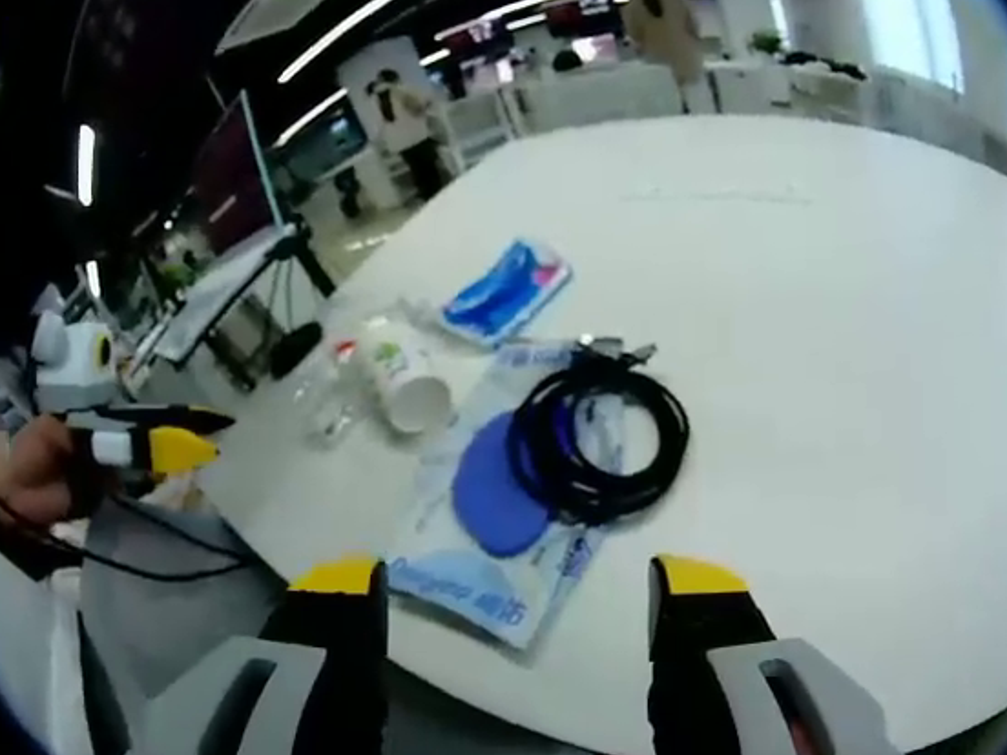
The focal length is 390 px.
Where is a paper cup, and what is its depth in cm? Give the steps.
Location: (391, 354)
Edges: (376, 389), (430, 361)
Apparent size = √((430 - 376)² + (389 - 361)²) = 61 px
Physical size ≈ 4.5 cm
Depth = focal length × physical size / apparent size = 390 × 4.5 / 61 = 28.8 cm
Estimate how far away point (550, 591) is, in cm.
18.0
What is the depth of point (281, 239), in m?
0.449
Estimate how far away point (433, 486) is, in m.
0.252
